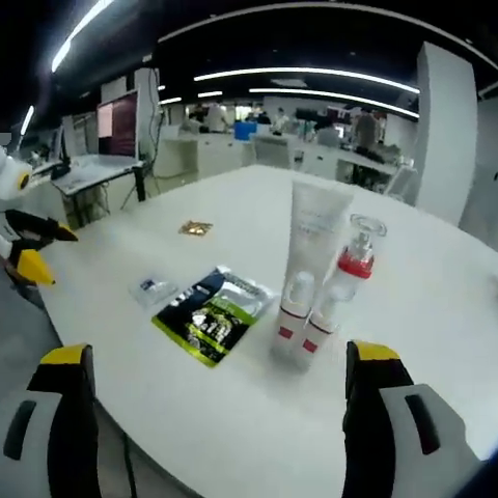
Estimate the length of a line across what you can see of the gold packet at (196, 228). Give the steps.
True size ≈ 7.1 cm
Opposite edges: (181, 226), (209, 230)
Size in the image = √((209 - 181)² + (230 - 226)²) = 28 px
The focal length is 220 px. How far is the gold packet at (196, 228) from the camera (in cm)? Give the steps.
Distance from the camera = focal length × true size / size in the image = 220 × 7.1 / 28 = 55.8 cm
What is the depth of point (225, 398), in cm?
19.6
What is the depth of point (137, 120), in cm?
54.1
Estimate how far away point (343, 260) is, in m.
0.188
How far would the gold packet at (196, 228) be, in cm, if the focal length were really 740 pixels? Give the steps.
Distance from the camera = focal length × true size / size in the image = 740 × 7.1 / 28 = 187.6 cm
